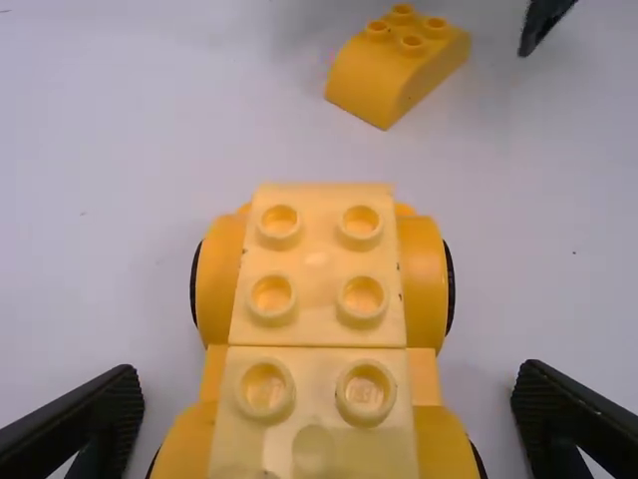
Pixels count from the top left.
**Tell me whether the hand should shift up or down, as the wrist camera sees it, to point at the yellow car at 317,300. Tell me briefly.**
Shift up.

